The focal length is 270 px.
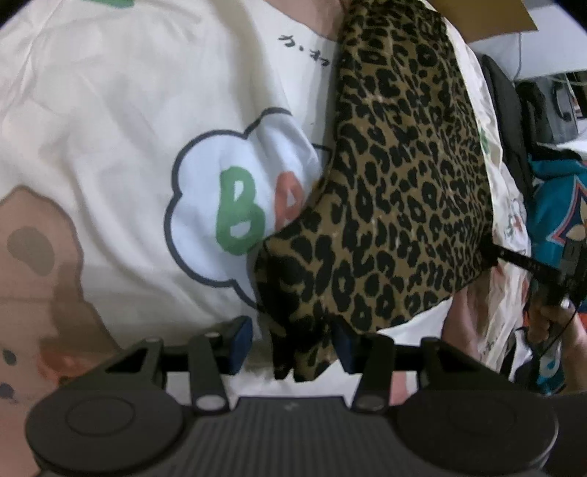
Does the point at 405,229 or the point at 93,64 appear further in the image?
the point at 405,229

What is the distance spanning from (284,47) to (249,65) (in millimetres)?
37

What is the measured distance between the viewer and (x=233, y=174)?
15.1 cm

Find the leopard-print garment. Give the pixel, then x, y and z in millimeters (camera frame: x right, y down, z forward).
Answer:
(396,176), at (90, -61, 212)

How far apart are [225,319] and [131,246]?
67 mm

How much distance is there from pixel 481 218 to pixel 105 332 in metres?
0.416

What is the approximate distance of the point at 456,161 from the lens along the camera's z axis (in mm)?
281

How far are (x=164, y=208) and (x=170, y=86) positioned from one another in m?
0.077

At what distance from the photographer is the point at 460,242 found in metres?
0.269

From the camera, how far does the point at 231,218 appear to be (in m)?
0.151

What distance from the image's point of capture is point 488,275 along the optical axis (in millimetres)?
355

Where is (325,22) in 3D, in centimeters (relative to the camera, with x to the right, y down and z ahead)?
(3.3, -20.9, 18.5)

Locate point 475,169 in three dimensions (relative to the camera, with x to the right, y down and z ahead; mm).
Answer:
(264, -112, 311)

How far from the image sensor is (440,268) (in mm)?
246

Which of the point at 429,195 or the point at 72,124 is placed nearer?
the point at 72,124

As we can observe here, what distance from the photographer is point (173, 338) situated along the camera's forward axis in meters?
0.137

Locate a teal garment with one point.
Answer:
[557, 205]

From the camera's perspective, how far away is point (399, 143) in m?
0.216

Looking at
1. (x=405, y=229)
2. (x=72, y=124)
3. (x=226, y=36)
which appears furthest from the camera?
(x=405, y=229)
